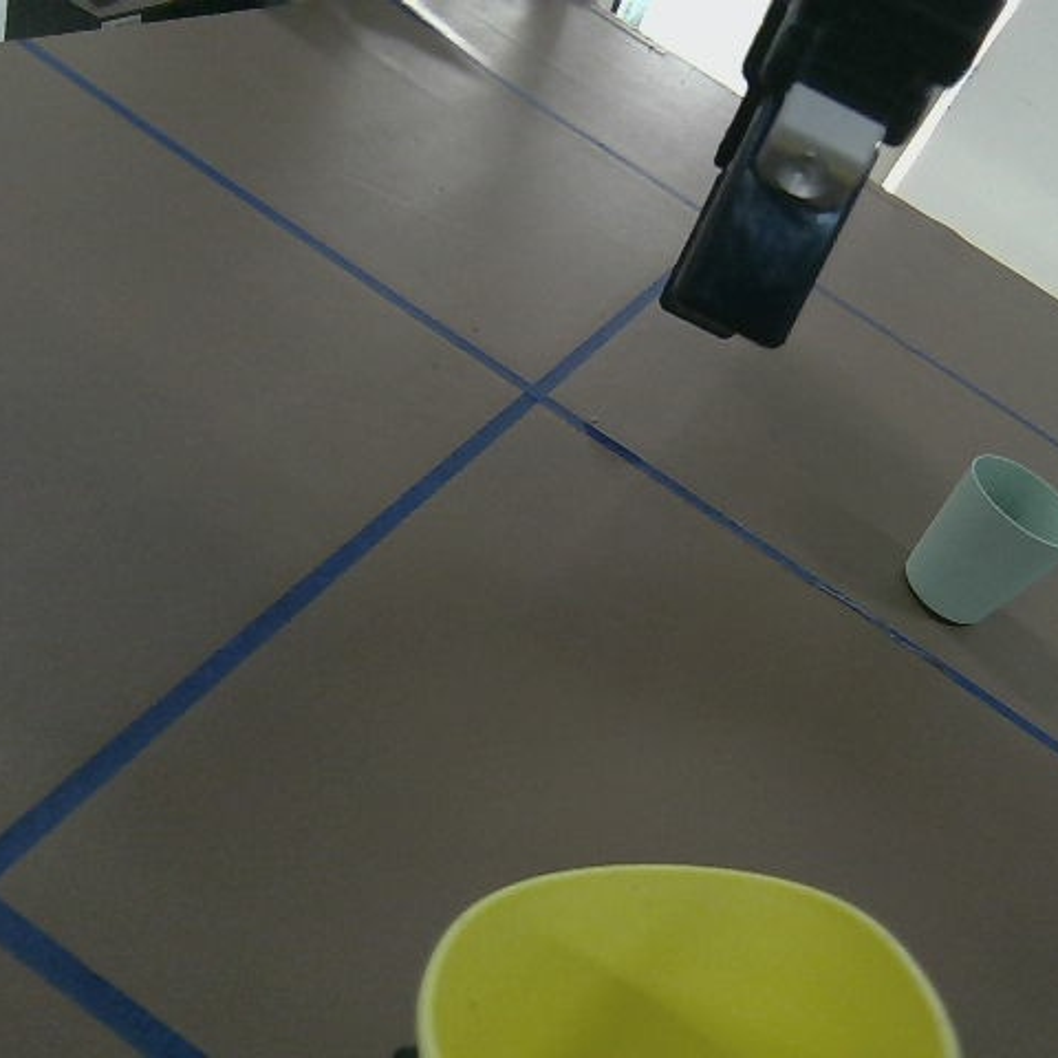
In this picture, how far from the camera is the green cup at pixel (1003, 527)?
~58 cm
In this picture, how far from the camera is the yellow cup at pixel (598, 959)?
~19 cm
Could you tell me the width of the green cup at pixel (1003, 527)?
~7 cm
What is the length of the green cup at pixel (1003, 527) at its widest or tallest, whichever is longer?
~10 cm
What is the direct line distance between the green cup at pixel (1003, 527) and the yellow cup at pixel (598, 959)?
~47 cm
